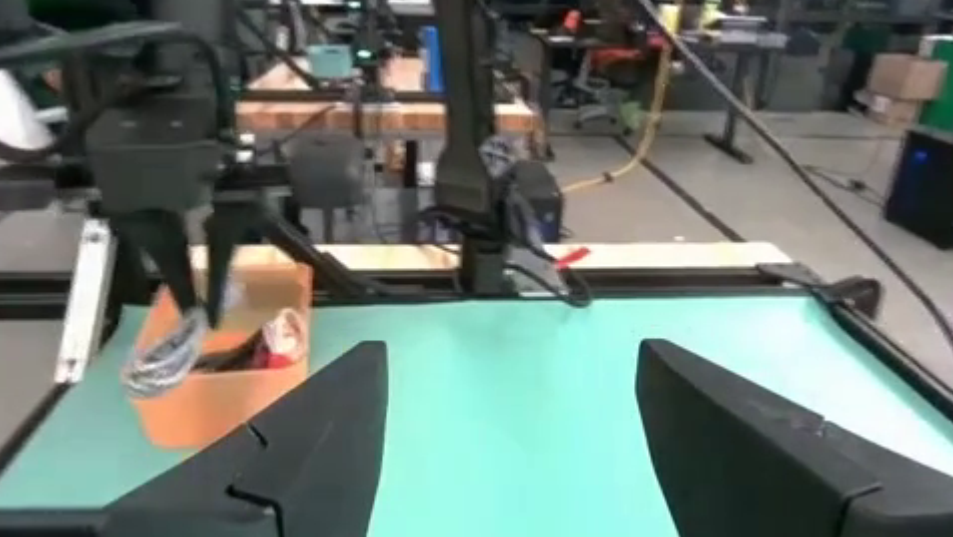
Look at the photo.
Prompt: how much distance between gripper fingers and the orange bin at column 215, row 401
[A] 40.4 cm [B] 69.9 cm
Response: [A] 40.4 cm

